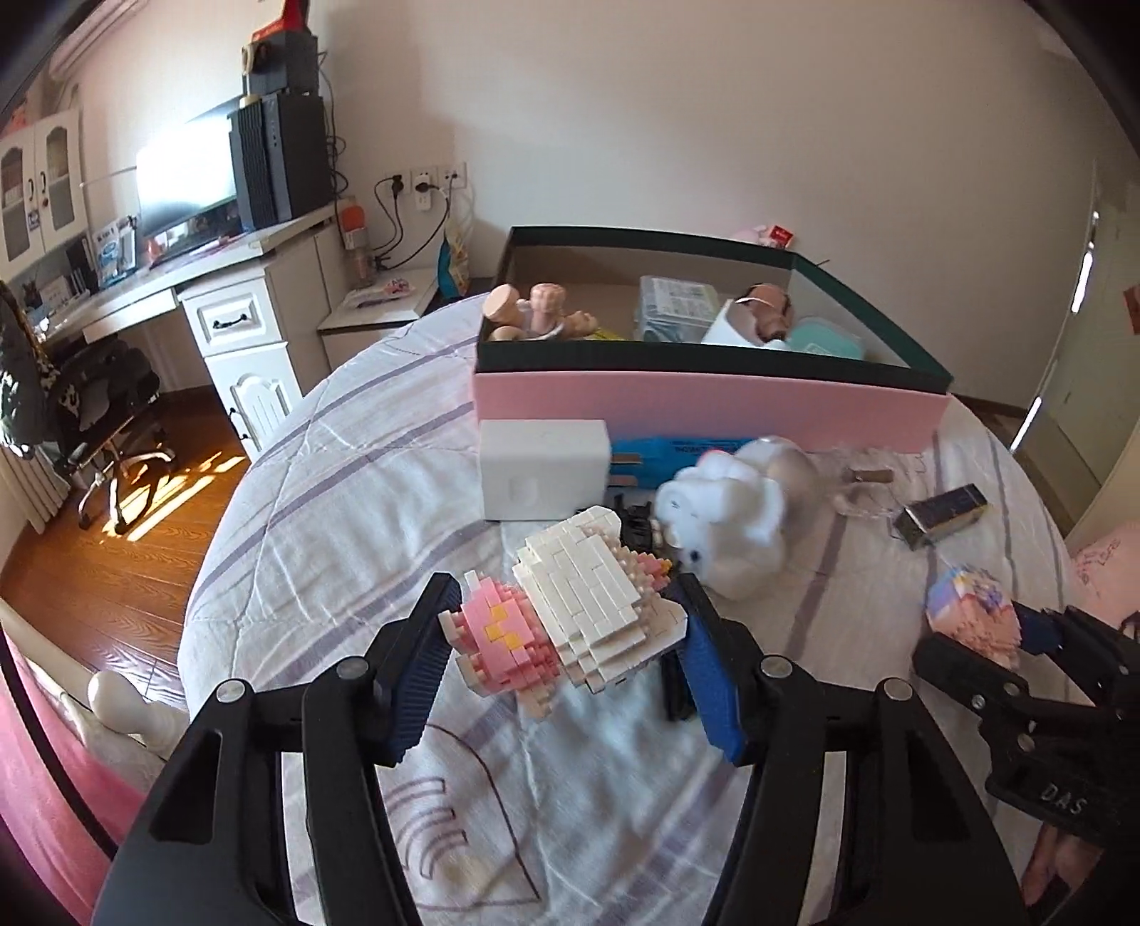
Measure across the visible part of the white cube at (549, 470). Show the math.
True size ≈ 4.8 cm
Endpoints: (479, 470), (609, 470)
Size in the image = 609 - 479 = 130 px
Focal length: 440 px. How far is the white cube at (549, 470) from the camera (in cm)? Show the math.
Distance = focal length · true size / size in the image = 440 · 4.8 / 130 = 16.2 cm
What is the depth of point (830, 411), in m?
0.20
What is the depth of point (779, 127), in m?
0.94
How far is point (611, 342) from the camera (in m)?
0.17
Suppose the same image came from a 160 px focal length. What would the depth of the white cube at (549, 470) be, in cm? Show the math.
Distance = focal length · true size / size in the image = 160 · 4.8 / 130 = 5.9 cm
